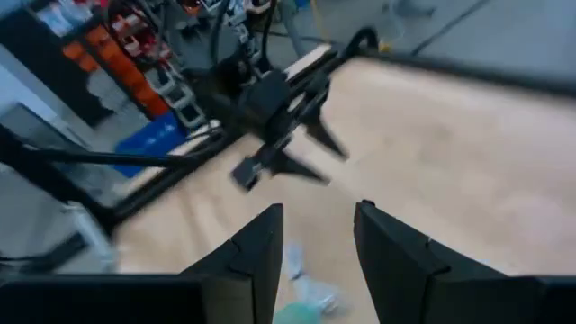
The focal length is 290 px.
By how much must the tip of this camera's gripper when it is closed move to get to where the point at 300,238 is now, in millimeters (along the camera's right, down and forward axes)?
(6, 93, 321)

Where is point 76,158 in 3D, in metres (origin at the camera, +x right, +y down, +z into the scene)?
(-0.421, -0.010, 0.571)

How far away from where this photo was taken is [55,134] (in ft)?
9.65

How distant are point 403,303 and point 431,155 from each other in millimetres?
414

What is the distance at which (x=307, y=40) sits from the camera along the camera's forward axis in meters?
3.53

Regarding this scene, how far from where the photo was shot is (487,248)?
0.31m

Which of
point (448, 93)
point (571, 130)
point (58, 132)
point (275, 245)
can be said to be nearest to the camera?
point (275, 245)

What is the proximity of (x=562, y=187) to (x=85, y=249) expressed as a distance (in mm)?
859

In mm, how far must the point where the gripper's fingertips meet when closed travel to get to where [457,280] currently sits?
60

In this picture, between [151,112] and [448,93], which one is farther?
[151,112]

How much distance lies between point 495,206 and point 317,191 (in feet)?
0.80

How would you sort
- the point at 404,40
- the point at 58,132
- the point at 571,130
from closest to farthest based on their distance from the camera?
the point at 571,130 < the point at 404,40 < the point at 58,132

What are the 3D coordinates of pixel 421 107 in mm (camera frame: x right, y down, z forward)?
(237, -100, 516)

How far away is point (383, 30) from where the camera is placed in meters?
2.83

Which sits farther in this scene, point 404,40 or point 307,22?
point 307,22

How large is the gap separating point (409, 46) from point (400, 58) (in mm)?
2072

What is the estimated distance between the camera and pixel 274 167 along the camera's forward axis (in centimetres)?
36.3

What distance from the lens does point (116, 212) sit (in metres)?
0.68

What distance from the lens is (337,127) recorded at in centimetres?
58.3

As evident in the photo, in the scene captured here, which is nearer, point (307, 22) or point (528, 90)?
point (528, 90)

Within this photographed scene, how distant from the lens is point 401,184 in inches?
16.54

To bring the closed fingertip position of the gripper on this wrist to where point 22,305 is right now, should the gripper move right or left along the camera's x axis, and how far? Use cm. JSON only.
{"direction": "left", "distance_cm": 4.3}

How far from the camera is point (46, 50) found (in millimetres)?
3313

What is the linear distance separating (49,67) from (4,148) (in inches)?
154.39

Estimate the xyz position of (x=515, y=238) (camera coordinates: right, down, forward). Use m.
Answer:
(0.244, 0.080, 0.310)

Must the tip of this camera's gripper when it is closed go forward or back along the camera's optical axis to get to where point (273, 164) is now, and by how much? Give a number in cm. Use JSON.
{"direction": "forward", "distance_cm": 24.7}

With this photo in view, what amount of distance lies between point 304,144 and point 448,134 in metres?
0.26
